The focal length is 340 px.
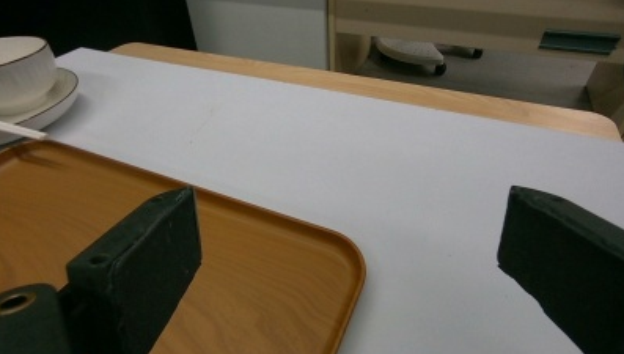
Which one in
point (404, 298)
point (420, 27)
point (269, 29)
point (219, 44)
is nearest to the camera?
point (404, 298)

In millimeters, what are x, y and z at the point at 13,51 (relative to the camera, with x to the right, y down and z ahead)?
(-370, -156, 429)

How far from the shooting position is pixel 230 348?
19.7 centimetres

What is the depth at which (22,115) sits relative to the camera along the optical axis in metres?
0.40

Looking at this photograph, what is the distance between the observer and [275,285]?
227 millimetres

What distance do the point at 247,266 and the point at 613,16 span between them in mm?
1336

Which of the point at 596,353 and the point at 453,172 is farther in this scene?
the point at 453,172

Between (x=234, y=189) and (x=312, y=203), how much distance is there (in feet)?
0.23

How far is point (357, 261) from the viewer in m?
0.23

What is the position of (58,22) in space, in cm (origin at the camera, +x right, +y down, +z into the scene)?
(-78.7, -48.0, 107.5)

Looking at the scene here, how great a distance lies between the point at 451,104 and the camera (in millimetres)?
424

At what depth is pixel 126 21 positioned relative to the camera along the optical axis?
1.14 metres

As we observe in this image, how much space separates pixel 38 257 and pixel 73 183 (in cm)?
8.4

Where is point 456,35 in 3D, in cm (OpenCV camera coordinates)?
(52.0, -50.8, 121.3)

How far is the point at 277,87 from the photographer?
452 millimetres

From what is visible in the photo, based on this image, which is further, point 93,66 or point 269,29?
point 269,29

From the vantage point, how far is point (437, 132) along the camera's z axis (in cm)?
35.6

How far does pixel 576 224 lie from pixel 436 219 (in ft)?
0.67

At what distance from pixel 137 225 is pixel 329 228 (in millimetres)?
189

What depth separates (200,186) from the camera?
0.31 metres

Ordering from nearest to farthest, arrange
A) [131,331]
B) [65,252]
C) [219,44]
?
[131,331]
[65,252]
[219,44]

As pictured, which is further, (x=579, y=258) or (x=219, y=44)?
(x=219, y=44)

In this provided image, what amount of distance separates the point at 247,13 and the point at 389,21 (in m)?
0.60
